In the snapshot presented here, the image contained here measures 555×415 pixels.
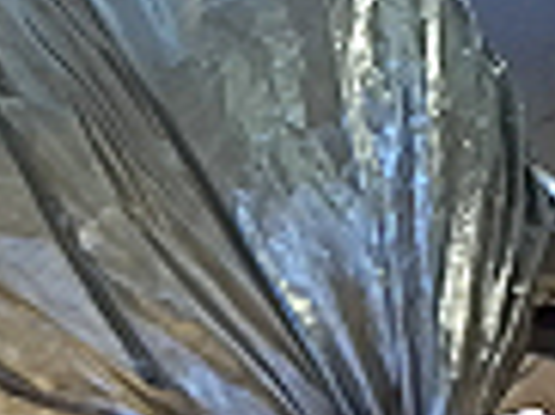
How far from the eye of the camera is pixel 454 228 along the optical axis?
0.140 m

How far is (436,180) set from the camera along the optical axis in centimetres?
14.3

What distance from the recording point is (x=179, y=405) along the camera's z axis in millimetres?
131

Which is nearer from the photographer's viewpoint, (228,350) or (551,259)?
(228,350)

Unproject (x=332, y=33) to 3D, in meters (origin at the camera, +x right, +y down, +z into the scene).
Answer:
(0.014, -0.046, 0.149)

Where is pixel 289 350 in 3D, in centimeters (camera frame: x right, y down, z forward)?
(0.3, 3.3, 12.6)

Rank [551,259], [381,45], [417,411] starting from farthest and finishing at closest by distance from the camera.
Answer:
[551,259]
[381,45]
[417,411]

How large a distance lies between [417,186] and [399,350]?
0.041m

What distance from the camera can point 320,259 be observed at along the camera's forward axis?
0.131 m

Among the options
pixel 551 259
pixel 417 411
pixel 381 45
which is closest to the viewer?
pixel 417 411

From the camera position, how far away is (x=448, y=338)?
0.132 metres

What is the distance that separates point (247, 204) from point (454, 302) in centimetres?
5.6

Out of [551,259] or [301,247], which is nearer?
[301,247]

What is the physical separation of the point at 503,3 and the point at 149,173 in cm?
51.5

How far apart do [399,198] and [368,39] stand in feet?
0.145

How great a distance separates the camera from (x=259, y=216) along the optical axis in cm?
13.5

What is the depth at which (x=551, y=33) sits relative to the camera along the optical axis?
22.37 inches

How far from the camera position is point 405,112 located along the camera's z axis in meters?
0.146

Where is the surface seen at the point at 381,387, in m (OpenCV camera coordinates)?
(0.023, 0.041, 0.125)

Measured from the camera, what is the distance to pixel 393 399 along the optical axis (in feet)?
0.408

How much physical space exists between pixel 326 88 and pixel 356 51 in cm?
1.4

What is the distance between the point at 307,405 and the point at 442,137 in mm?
76

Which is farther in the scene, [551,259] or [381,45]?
[551,259]
